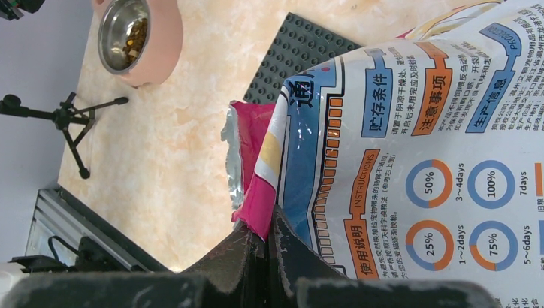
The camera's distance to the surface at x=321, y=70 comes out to 15.5 cm.
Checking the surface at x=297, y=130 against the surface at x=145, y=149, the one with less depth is the surface at x=297, y=130.
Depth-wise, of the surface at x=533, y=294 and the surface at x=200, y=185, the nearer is the surface at x=533, y=294.
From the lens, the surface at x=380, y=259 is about 17.4 cm away.
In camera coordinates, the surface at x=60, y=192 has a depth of 72.0 cm.
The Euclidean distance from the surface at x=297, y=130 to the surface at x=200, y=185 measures 36.6 cm.
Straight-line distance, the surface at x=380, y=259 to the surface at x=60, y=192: 76.3 cm.
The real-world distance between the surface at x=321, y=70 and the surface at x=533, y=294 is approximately 16.9 cm.
